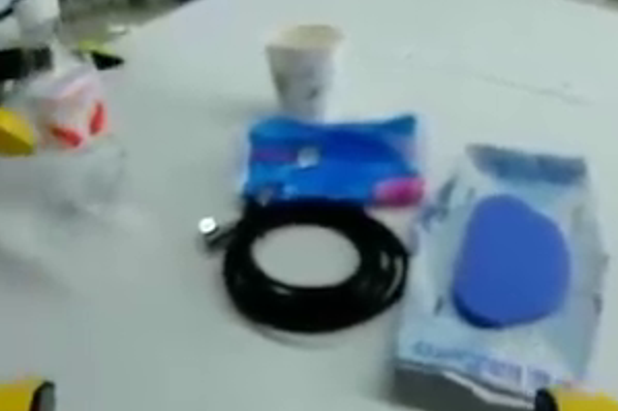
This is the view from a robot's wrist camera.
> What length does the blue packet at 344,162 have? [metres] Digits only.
0.126
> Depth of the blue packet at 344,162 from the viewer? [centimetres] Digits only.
32.8
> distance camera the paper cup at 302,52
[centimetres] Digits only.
34.7
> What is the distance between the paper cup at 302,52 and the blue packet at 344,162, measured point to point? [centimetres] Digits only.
9.9
